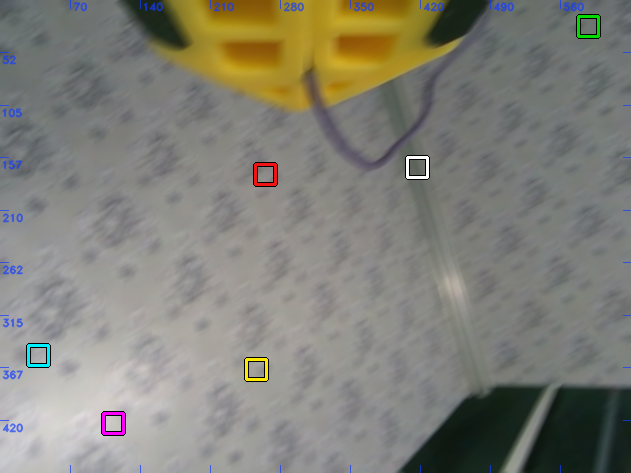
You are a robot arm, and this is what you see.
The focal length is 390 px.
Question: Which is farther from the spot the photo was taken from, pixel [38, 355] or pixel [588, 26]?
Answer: Pixel [588, 26], I'd say.

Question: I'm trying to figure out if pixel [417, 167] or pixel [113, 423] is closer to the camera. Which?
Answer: The nearer one is pixel [113, 423].

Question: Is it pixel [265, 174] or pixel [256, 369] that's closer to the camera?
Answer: It's pixel [256, 369].

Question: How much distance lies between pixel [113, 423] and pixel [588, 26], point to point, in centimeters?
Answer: Around 74.7 cm, point to point.

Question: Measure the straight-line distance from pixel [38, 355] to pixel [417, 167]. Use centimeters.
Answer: About 63.4 cm apart.

